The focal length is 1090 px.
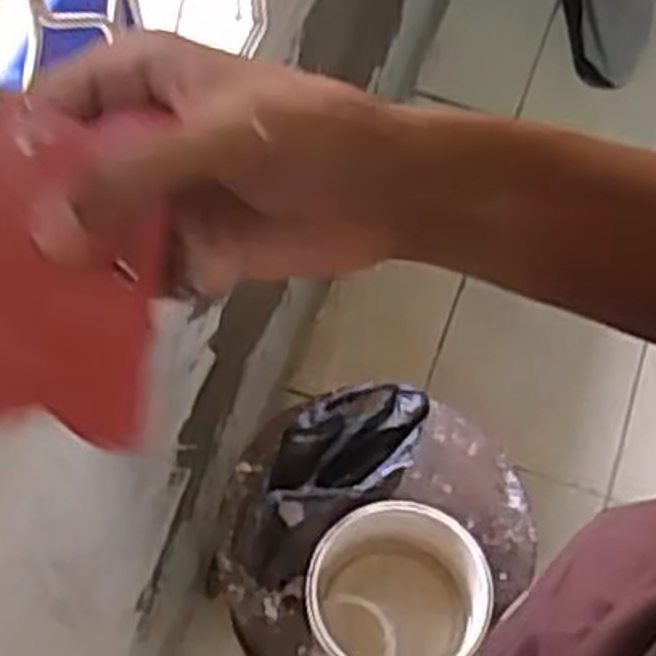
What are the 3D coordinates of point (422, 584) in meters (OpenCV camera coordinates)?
(0.092, 0.254, 1.086)

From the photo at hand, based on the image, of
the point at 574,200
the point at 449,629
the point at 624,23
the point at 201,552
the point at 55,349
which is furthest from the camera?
the point at 624,23

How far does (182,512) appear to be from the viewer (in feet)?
4.270

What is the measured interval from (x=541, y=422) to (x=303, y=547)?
2.075ft

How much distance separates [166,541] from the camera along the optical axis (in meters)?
1.287

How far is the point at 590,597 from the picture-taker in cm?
54.6

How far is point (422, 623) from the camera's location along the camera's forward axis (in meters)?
1.068

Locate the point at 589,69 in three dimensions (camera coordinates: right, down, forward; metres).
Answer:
(0.446, -0.441, 1.887)

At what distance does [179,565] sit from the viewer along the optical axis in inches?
52.88

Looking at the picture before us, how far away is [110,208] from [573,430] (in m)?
1.380

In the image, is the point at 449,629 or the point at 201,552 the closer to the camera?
the point at 449,629

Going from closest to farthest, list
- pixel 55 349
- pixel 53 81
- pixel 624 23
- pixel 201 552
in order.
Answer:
pixel 55 349 → pixel 53 81 → pixel 201 552 → pixel 624 23

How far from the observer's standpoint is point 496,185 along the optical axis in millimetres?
364

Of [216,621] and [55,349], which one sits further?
[216,621]

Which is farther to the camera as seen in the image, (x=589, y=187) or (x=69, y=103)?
(x=589, y=187)

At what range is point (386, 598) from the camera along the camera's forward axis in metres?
1.081

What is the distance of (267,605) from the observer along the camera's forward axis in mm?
1096

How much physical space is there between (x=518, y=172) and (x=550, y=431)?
1.281 m

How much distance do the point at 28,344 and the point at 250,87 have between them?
9.5 centimetres

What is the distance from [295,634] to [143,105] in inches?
34.28

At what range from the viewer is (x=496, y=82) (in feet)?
6.947

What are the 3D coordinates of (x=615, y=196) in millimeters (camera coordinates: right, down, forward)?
(100, -46, 385)

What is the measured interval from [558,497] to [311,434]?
0.731 m
